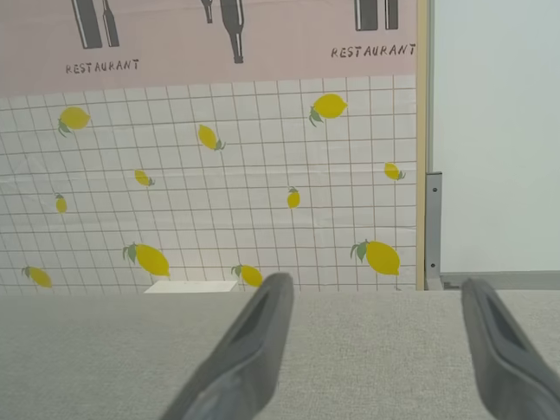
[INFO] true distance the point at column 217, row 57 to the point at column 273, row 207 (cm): 33.8
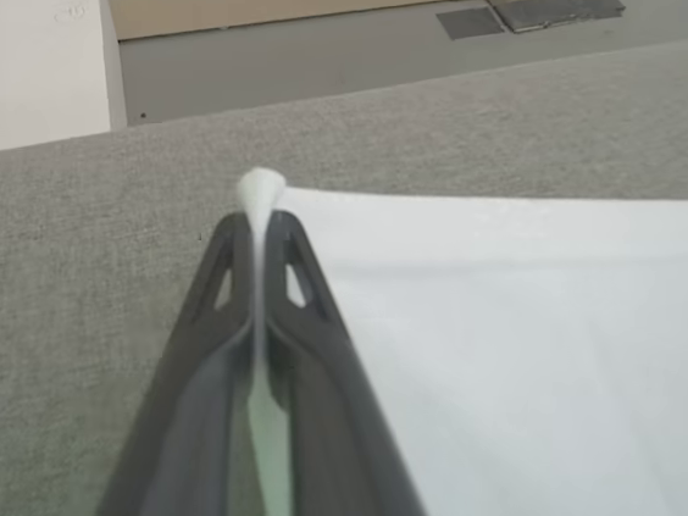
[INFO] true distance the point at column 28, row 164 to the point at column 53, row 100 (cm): 31.9
